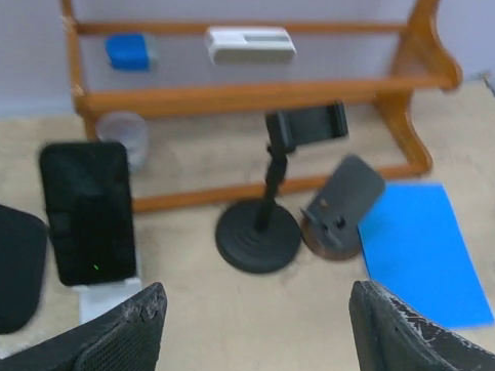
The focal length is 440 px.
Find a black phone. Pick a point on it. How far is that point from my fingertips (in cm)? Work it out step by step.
Where the fingertips would meet: at (267, 291), depth ≈ 14.8 cm
Black phone: at (83, 166), depth ≈ 38.8 cm
Ahead = object depth − fingertip depth = 38.8 − 14.8 = 24.0 cm
Right of the fingertips ≈ -17.5 cm
Down from the fingertips ≈ -6.9 cm
Straight-line distance = √(ahead² + right² + down²) = √(24.0² + (-17.5)² + (-6.9)²) = 30.5 cm
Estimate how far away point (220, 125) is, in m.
0.684
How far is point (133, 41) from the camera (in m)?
0.485
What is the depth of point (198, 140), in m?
0.656
